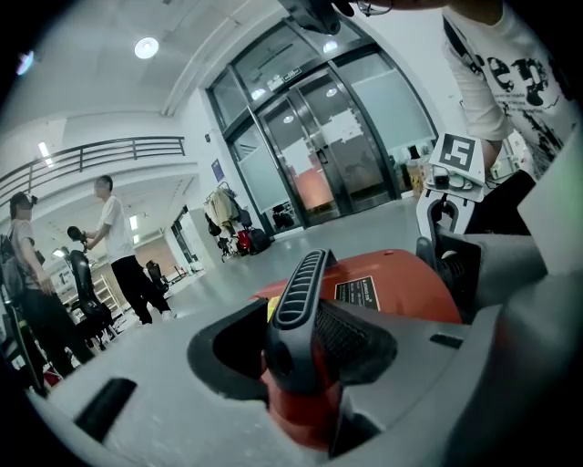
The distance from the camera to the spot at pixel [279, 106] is 200.1 cm.
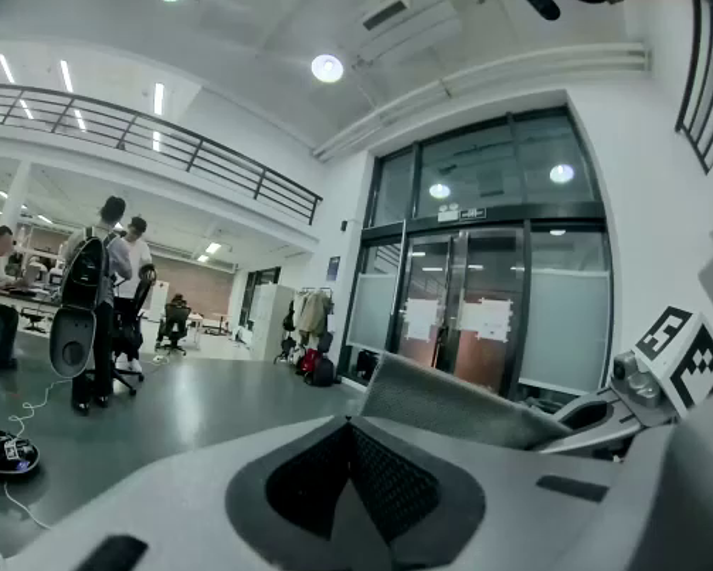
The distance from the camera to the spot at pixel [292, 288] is 471.0 cm.
